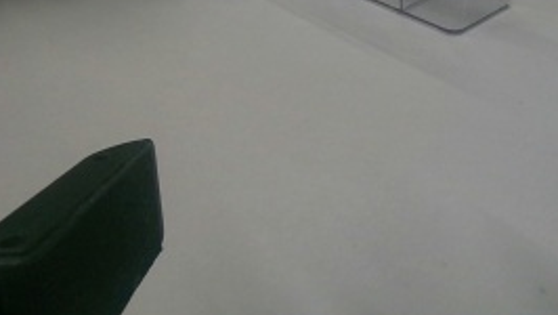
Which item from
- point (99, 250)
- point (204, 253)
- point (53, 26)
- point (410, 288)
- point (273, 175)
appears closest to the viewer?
point (99, 250)

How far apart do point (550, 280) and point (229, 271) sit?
10.3 centimetres

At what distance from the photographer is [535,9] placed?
267 mm

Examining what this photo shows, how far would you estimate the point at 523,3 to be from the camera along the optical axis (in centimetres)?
27.5

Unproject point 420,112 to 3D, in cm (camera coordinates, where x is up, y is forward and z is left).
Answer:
(2.1, 20.5, -6.6)

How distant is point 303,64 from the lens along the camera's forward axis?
0.807 feet

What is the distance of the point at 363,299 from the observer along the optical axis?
0.468ft

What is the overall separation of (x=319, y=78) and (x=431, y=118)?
2.46 inches

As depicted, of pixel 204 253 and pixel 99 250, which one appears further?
pixel 204 253

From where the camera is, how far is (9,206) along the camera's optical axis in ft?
0.627

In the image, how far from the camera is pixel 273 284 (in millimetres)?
151

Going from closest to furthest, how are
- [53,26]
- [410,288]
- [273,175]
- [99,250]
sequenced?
[99,250], [410,288], [273,175], [53,26]

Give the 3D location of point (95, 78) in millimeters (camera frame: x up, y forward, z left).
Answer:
(44, 257, 100)

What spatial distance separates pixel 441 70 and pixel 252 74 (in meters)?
0.099

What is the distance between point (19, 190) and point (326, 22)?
0.185 metres

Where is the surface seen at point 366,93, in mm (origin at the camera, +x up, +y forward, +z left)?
(32, 221, -43)

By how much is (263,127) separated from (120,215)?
13.7 centimetres

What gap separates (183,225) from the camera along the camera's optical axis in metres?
0.174

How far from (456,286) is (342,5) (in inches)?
8.22

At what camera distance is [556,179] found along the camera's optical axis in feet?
0.547

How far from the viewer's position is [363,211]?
0.168 metres

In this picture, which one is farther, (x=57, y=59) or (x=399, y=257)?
(x=57, y=59)
